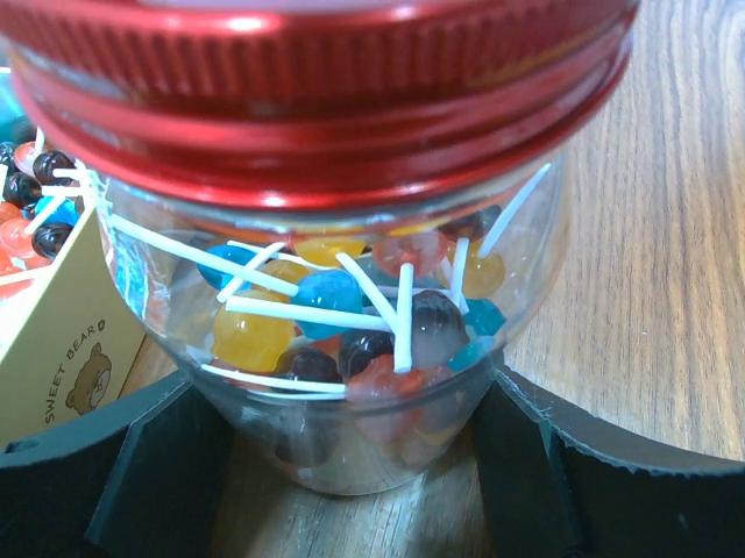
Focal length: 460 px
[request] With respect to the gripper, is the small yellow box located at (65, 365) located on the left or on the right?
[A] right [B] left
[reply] B
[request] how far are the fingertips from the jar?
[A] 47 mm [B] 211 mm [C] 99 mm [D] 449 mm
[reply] C
